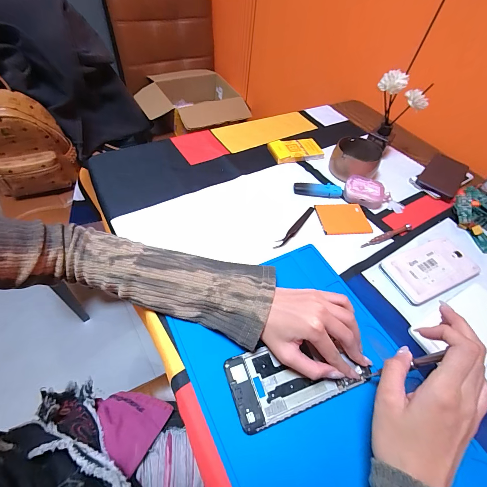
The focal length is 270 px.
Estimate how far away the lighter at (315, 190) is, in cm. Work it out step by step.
Edge pixels: (293, 188), (343, 192)
Physical size across the view ≈ 8.8 cm
Apparent size = √((343 − 293)² + (192 − 188)²) = 50 px
Distance from the camera = focal length × physical size / apparent size = 270 × 8.8 / 50 = 47.5 cm
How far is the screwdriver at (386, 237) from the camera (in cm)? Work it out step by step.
Edge pixels: (360, 247), (410, 225)
Physical size across the view ≈ 8.6 cm
Apparent size = √((410 − 360)² + (247 − 225)²) = 55 px
Distance from the camera = focal length × physical size / apparent size = 270 × 8.6 / 55 = 42.2 cm
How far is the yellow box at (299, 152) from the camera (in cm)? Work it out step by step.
Edge pixels: (270, 153), (320, 147)
Physical size across the view ≈ 10.1 cm
Apparent size = √((320 − 270)² + (153 − 147)²) = 50 px
Distance from the camera = focal length × physical size / apparent size = 270 × 10.1 / 50 = 54.5 cm
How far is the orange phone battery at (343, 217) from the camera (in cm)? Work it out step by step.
Edge pixels: (314, 206), (372, 232)
Physical size across the view ≈ 10.6 cm
Apparent size = √((372 − 314)² + (232 − 206)²) = 64 px
Distance from the camera = focal length × physical size / apparent size = 270 × 10.6 / 64 = 44.7 cm
